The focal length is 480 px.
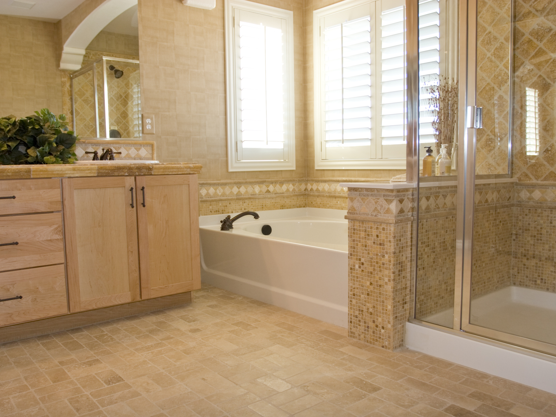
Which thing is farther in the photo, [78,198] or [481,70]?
[78,198]

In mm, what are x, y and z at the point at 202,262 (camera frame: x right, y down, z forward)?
(-562, 399, 3563)

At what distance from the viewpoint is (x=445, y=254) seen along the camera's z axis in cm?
209

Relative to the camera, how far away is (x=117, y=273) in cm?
261

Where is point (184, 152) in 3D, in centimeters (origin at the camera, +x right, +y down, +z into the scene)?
(-69, -41, 354)

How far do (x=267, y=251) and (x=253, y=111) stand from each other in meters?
1.38

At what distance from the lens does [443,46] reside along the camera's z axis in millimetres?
2051

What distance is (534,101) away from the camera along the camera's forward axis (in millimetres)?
1915

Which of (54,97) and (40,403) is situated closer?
(40,403)

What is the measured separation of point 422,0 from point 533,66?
0.54 m

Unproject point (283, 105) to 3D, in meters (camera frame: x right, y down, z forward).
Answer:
(0.04, -0.87, 4.04)

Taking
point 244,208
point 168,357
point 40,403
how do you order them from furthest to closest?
1. point 244,208
2. point 168,357
3. point 40,403

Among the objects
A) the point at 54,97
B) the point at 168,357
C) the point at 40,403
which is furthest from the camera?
the point at 54,97

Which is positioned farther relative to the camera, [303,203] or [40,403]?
[303,203]

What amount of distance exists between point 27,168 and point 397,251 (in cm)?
177

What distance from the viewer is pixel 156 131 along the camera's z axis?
3383 mm

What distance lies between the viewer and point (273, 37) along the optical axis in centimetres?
395

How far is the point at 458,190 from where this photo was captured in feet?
6.64

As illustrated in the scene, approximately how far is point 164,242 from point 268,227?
42.0 inches

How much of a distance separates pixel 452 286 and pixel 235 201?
2099 millimetres

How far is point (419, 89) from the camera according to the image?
2.14 m

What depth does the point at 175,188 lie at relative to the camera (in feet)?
9.17

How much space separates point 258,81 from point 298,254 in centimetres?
173
